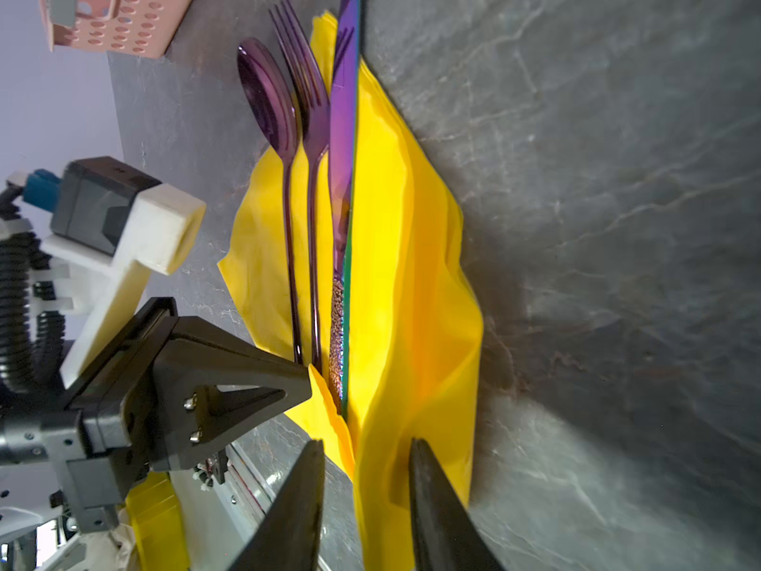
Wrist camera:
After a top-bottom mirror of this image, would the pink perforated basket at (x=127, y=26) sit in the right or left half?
Left.
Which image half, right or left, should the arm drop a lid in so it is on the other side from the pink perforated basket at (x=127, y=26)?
Right.
